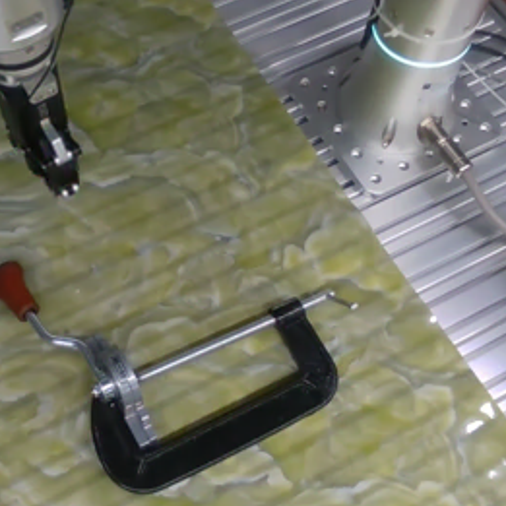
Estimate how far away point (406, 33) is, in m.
1.045
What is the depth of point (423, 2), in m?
0.997
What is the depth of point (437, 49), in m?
1.052
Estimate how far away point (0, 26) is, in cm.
71.4
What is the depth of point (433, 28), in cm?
102.2
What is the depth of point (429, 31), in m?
1.028
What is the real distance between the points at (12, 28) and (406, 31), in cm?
51.4
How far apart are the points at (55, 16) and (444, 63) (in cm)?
53.4
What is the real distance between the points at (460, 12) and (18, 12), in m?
0.532
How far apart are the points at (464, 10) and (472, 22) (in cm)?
3.4
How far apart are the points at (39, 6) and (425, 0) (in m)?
0.477
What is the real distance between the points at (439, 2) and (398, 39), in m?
0.080
